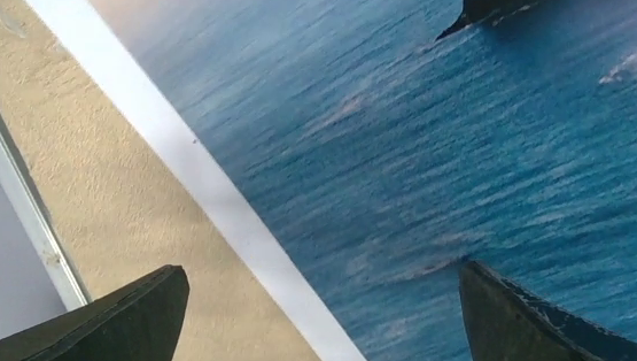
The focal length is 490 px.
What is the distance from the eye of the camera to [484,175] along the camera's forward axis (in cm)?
14.4

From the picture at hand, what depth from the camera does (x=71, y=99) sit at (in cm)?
15.7

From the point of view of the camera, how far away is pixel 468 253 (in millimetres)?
156

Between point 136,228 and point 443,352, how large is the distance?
0.119 meters

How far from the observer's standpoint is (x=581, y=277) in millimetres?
152

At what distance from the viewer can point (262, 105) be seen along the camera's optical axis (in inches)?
5.85

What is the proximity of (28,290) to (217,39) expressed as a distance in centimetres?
14.0

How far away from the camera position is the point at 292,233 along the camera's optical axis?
0.165m

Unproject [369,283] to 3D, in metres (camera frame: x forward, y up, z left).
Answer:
(0.169, -0.035, -0.018)

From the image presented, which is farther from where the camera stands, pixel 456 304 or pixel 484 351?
pixel 456 304

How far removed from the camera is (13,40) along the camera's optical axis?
0.152m

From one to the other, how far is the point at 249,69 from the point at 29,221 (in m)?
0.112

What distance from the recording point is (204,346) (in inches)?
7.60

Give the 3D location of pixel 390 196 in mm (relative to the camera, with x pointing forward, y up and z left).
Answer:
(153, -5, -23)

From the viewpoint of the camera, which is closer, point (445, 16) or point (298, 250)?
point (445, 16)

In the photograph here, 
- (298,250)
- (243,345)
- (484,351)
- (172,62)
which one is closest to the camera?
(484,351)

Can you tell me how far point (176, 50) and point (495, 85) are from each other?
0.091 m

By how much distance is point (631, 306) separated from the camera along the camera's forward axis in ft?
0.501

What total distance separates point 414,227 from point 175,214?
80mm

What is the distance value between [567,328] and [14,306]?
0.209 meters

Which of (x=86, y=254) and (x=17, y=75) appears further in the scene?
(x=86, y=254)

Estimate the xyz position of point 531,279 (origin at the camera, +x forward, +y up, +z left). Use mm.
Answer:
(156, -32, -70)

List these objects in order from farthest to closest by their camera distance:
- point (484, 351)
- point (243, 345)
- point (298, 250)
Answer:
point (243, 345)
point (298, 250)
point (484, 351)
